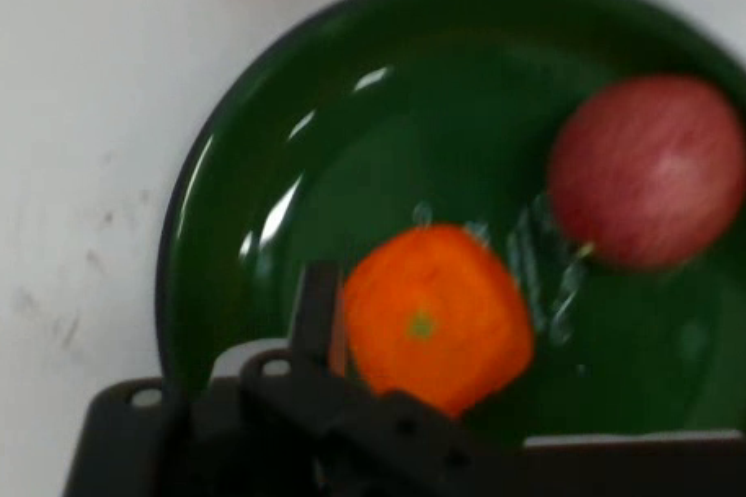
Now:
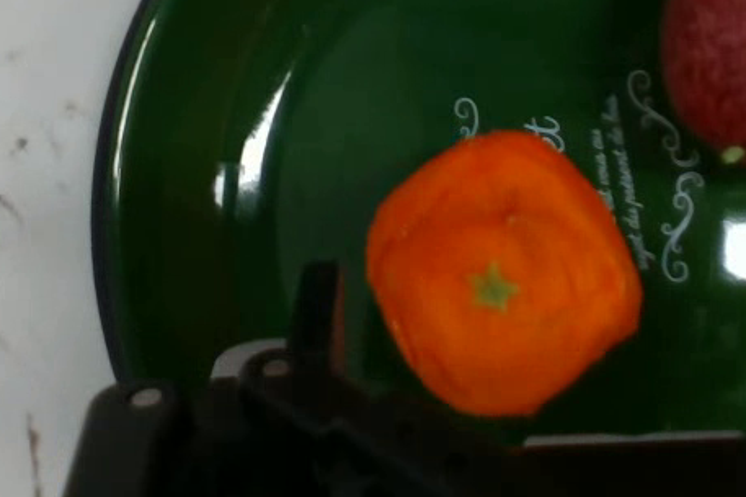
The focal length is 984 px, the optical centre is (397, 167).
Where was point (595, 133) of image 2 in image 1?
[511, 235]
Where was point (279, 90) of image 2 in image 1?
[292, 192]
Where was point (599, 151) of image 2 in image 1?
[514, 247]
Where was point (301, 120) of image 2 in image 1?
[306, 213]
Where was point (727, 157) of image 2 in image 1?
[582, 251]
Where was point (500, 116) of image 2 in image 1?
[444, 219]
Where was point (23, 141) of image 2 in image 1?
[109, 216]
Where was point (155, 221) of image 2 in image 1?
[199, 277]
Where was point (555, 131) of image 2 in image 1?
[482, 232]
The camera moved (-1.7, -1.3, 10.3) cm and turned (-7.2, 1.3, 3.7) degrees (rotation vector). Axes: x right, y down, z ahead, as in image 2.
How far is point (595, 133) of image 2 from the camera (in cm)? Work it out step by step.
Same point in image 1: (511, 235)
Lens distortion: small
Corrected for the turn = (511, 235) rotated by (7.2, -1.3, -3.7) degrees = (489, 104)
Disparity in x = 489 - 595 = -106 px
Pixels from centre = 489 - 397 = 92 px
Depth = (focal length * move right - pixels from centre * move ahead) / disparity = (984 * (-1.7) - 92 * 10.3) / (-106) = (-1672.8 - 947.6) / (-106) = -2620.4 / (-106) = 24.7 cm
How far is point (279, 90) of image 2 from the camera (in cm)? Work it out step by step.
Same point in image 1: (292, 192)
Lens distortion: small
Corrected for the turn = (292, 192) rotated by (7.2, -1.3, -3.7) degrees = (267, 76)
Disparity in y = 76 - 90 = -14 px
Pixels from centre = 76 - 167 = -91 px
Depth = (focal length * move down - pixels from centre * move ahead) / disparity = (984 * (-1.3) - (-91) * 10.3) / (-14) = (-1279.2 - (-937.3)) / (-14) = -341.9 / (-14) = 24.4 cm
